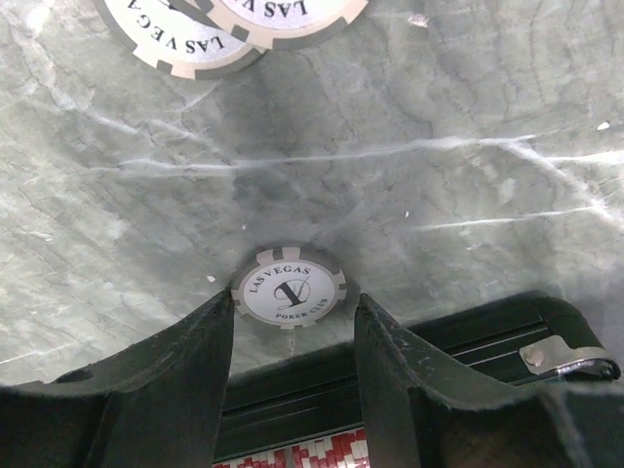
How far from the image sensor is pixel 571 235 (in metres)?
0.142

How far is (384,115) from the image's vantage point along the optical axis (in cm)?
10.8

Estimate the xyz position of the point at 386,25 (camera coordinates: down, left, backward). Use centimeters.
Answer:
(-4.6, -1.7, -9.4)

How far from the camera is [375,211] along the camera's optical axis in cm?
12.9

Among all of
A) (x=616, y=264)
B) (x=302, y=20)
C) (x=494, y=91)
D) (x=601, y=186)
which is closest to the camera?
(x=302, y=20)

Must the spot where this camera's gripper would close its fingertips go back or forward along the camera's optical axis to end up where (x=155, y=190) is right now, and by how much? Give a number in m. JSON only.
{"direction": "back", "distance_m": 0.030}

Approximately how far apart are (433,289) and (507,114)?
6.9 cm

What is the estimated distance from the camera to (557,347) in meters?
0.137

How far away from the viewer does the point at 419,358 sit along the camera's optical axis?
0.263ft

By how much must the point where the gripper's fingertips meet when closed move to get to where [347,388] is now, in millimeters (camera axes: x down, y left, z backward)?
(41, -21, -11)

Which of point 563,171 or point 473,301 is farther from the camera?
point 473,301

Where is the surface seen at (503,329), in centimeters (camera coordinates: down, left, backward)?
(3.4, -6.8, -14.9)

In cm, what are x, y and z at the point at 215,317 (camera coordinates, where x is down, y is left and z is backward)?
(2.1, 2.4, -10.4)

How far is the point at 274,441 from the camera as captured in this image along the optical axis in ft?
0.521

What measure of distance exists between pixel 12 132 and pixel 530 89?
131mm

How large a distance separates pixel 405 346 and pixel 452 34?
7.1 centimetres

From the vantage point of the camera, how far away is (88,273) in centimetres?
13.8

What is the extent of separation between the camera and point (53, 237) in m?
0.127

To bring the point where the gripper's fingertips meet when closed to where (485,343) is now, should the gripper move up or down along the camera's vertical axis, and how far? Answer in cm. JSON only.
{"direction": "down", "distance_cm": 2.1}

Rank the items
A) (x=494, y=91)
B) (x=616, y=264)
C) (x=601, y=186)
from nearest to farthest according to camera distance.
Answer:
(x=494, y=91)
(x=601, y=186)
(x=616, y=264)

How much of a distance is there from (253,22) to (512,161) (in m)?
0.082

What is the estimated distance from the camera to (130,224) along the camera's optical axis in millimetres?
126

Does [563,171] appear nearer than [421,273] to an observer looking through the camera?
Yes

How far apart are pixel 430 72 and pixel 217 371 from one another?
0.089m

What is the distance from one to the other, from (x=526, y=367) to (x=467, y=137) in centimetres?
7.9

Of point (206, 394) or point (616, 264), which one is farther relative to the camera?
point (616, 264)

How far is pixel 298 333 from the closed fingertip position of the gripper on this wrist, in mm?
28
